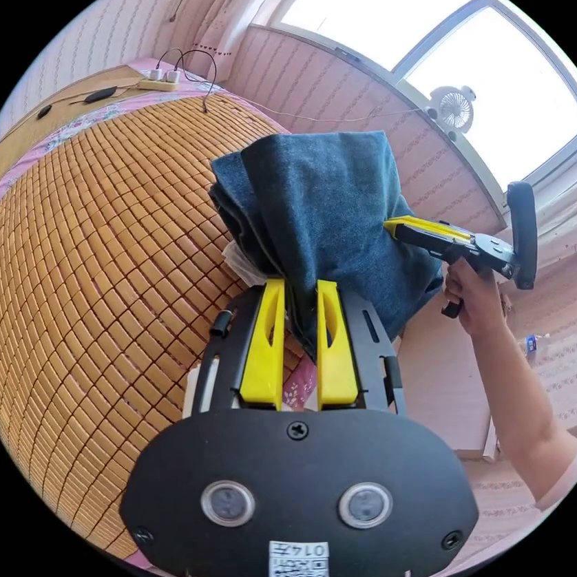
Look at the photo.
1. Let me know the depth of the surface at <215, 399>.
The estimated depth of the surface at <215, 399> from the camera is 0.060 m.
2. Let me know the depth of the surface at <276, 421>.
The estimated depth of the surface at <276, 421> from the camera is 0.050 m.
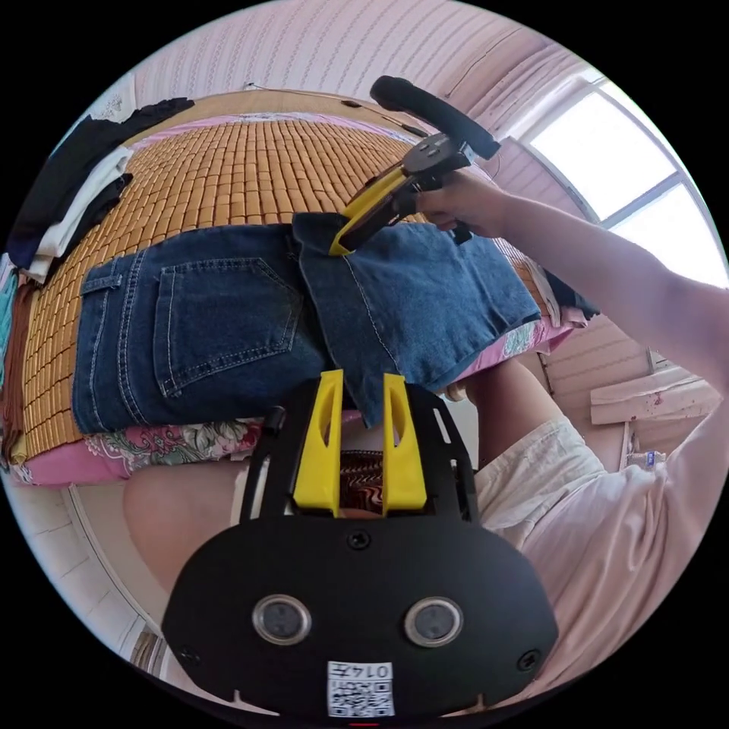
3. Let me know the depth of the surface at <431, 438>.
The estimated depth of the surface at <431, 438> from the camera is 0.082 m.
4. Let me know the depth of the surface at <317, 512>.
The estimated depth of the surface at <317, 512> from the camera is 0.059 m.
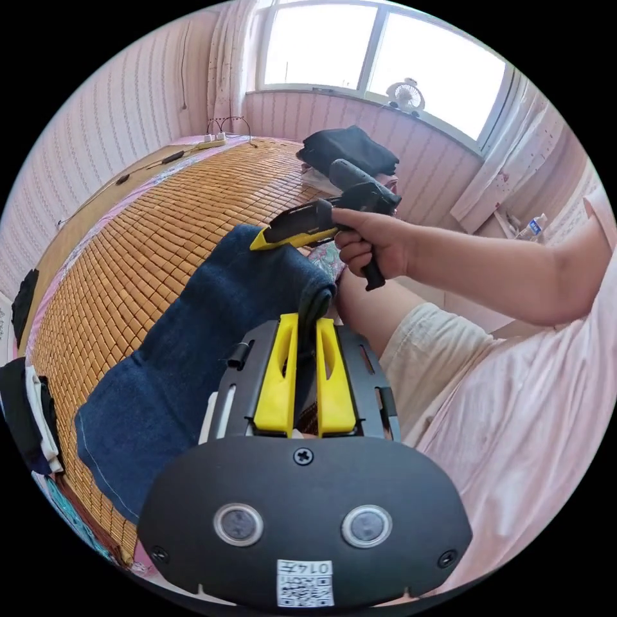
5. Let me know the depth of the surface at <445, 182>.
The estimated depth of the surface at <445, 182> from the camera is 0.884 m.
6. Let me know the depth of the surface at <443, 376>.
The estimated depth of the surface at <443, 376> from the camera is 0.160 m.
